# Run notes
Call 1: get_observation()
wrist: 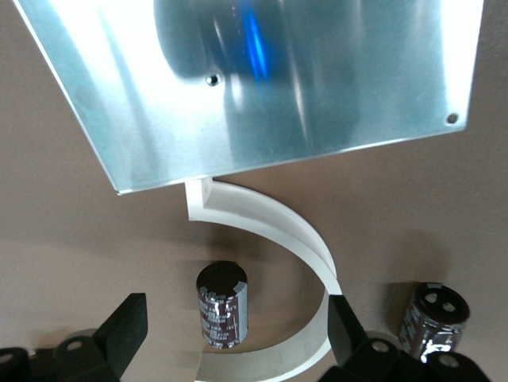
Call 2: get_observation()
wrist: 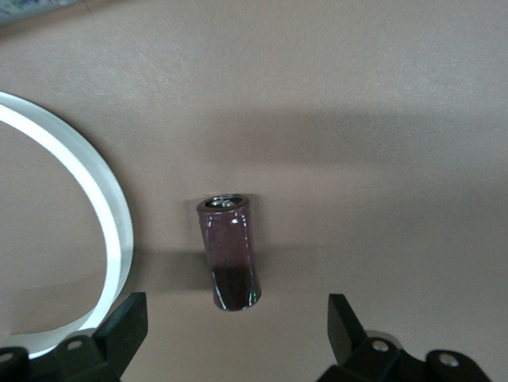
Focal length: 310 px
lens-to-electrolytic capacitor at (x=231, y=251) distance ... 16.8 cm.
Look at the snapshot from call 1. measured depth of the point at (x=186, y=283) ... 20.5 cm.
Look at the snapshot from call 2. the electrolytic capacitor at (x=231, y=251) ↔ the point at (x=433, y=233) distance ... 13.4 cm.
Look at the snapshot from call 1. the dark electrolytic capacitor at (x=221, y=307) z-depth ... 17.1 cm.
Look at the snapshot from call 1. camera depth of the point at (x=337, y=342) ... 13.1 cm.
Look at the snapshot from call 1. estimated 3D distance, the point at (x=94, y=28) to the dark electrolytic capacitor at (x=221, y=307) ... 14.1 cm.
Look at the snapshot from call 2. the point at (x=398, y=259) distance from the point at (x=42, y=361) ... 19.7 cm.
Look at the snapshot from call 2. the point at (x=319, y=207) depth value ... 19.2 cm.
